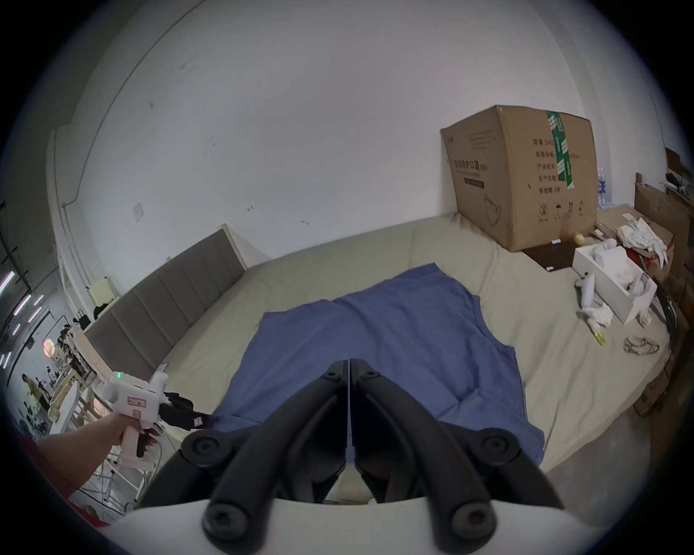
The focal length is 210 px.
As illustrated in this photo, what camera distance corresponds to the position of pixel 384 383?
8.1 cm

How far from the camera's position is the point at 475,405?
253 millimetres

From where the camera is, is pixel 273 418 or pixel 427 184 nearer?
pixel 273 418

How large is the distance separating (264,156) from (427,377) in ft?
4.39

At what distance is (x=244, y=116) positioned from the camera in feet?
2.98

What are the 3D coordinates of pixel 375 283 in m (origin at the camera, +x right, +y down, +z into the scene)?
(0.094, 0.020, 0.679)

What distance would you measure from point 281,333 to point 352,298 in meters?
0.25

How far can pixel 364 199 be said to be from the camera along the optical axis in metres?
1.13

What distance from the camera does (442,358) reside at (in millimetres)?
358

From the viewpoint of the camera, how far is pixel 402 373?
36.4cm

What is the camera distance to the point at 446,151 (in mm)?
919

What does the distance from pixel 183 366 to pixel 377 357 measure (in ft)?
2.40

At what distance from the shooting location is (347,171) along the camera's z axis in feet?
3.48

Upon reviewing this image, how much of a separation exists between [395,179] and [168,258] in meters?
2.10

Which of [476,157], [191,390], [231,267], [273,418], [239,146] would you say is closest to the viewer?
[273,418]

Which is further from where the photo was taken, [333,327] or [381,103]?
[381,103]

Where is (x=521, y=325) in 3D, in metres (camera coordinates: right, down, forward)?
(0.381, 0.104, 0.335)

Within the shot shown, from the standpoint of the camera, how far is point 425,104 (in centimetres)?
79.6

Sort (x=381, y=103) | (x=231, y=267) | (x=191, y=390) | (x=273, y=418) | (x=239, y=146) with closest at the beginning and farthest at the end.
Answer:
(x=273, y=418)
(x=191, y=390)
(x=381, y=103)
(x=239, y=146)
(x=231, y=267)

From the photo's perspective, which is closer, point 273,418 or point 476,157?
point 273,418

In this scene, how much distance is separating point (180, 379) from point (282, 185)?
1.13m

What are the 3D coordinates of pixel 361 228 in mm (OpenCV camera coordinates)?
(88, -297, 1221)

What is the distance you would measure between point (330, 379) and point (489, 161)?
83.0 centimetres
